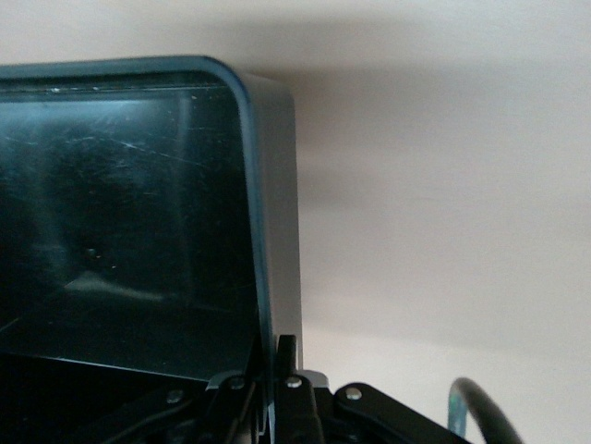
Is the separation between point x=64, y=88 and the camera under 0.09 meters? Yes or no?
no
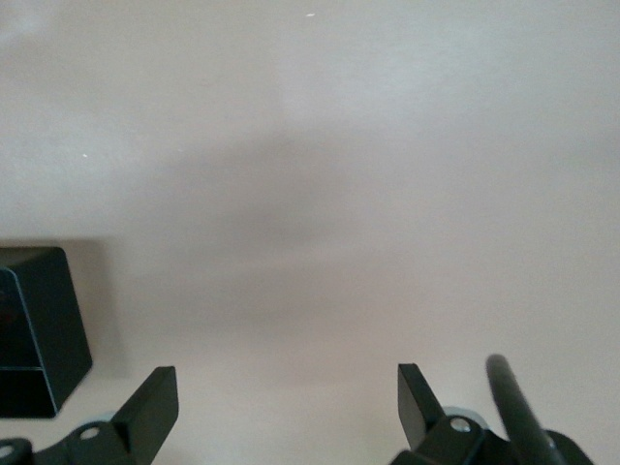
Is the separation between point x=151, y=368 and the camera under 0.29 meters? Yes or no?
no
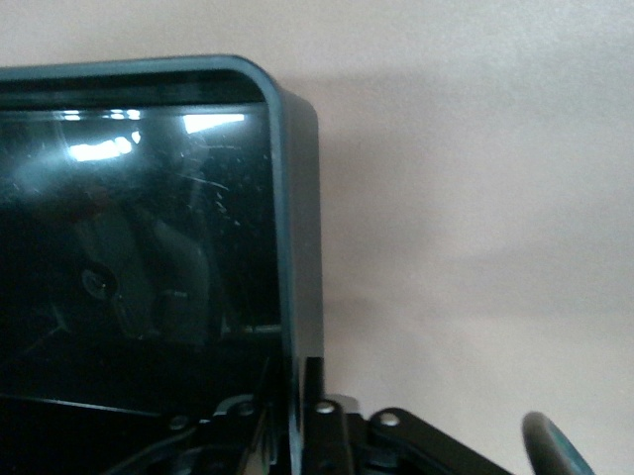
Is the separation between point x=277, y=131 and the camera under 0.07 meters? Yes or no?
no
